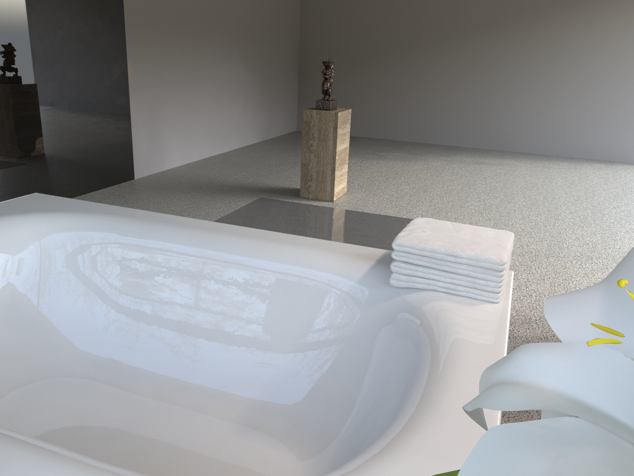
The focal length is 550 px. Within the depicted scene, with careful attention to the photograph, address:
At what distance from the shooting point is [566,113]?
22.1 ft

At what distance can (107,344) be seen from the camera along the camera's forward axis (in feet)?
6.40

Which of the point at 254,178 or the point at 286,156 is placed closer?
the point at 254,178

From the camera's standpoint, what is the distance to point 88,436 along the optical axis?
162cm

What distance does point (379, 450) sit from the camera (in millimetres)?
935

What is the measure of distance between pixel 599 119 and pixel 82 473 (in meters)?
7.12

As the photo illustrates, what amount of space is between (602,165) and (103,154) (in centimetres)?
540

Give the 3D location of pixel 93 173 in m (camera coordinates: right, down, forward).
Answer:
(-1.75, -0.46, 4.30)

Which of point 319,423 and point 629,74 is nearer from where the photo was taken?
point 319,423

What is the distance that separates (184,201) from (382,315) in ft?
9.42

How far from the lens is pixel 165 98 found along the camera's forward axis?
5008 millimetres

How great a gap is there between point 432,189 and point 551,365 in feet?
15.6

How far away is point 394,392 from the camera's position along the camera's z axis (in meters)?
1.44

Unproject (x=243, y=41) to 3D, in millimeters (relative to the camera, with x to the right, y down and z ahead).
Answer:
(-833, -2144, 6180)

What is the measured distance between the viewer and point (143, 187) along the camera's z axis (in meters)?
4.52

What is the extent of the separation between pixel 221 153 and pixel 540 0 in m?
4.16

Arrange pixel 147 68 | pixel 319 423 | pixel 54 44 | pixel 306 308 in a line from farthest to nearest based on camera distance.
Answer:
pixel 147 68
pixel 54 44
pixel 306 308
pixel 319 423

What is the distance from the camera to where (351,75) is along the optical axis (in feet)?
24.7

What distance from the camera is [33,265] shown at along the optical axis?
6.57ft

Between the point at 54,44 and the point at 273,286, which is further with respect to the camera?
the point at 54,44

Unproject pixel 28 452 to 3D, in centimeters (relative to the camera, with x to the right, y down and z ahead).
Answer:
(-46, 35, 88)

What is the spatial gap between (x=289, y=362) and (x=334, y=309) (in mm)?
226

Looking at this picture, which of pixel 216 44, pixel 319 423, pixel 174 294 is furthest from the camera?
pixel 216 44
